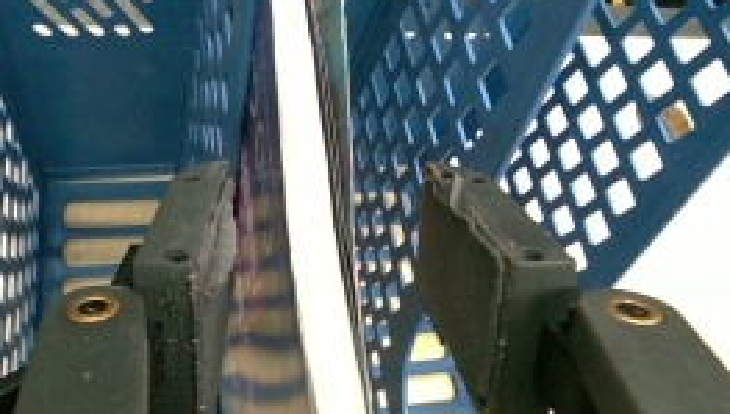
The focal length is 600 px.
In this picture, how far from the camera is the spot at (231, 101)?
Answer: Close to 6.2 inches.
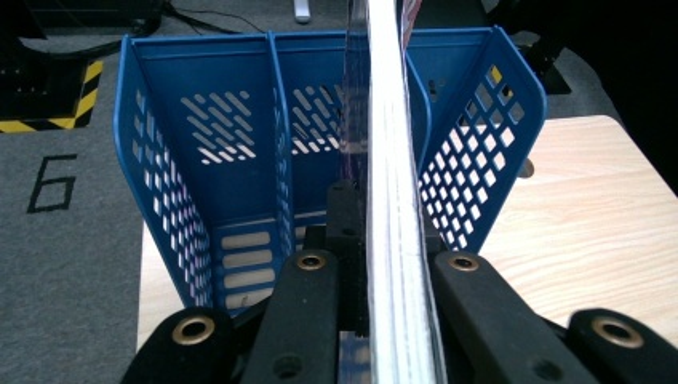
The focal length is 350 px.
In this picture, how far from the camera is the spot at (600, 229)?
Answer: Close to 20.0 inches.
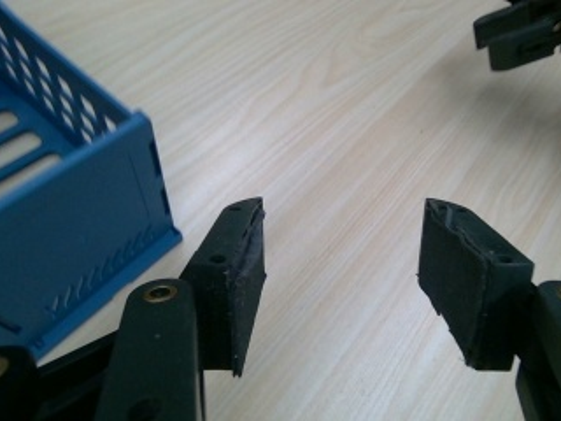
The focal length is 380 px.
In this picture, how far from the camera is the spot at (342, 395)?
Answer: Close to 7.7 inches.
